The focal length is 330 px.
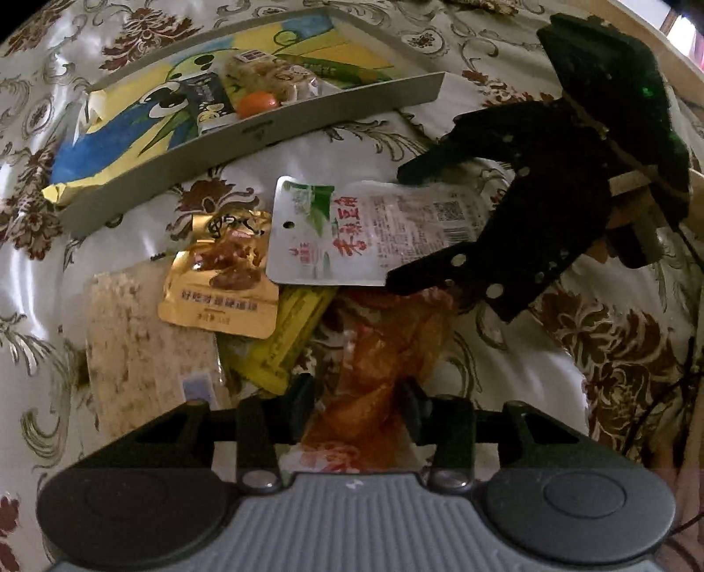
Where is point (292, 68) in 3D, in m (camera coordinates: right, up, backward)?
(-0.055, 0.203, -0.223)

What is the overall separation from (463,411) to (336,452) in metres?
0.081

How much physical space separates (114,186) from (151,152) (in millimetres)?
70

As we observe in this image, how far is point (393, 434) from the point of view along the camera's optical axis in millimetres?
154

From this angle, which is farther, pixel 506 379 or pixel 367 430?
pixel 506 379

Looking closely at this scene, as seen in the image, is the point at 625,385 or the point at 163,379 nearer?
the point at 163,379

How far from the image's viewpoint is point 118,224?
0.625ft

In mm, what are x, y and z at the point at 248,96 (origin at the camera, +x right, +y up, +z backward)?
(-85, 166, -210)

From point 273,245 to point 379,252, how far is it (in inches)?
2.52

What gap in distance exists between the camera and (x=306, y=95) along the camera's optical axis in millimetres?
222

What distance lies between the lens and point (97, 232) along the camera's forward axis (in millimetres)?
186

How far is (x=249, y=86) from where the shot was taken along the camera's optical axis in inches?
9.36

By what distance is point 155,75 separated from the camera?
265 millimetres

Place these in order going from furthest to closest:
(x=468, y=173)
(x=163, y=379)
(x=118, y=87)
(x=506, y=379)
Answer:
1. (x=118, y=87)
2. (x=468, y=173)
3. (x=506, y=379)
4. (x=163, y=379)

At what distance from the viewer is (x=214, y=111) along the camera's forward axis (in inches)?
8.75

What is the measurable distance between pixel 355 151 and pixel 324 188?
0.156 feet

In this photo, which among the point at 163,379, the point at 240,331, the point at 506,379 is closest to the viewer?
the point at 163,379

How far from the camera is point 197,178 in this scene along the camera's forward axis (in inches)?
8.43

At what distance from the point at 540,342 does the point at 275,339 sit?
0.534 ft

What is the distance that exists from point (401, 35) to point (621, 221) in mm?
355

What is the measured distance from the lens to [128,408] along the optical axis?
0.120 metres

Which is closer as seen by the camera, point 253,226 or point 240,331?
point 240,331

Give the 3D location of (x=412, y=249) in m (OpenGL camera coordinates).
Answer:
(0.035, 0.035, -0.200)
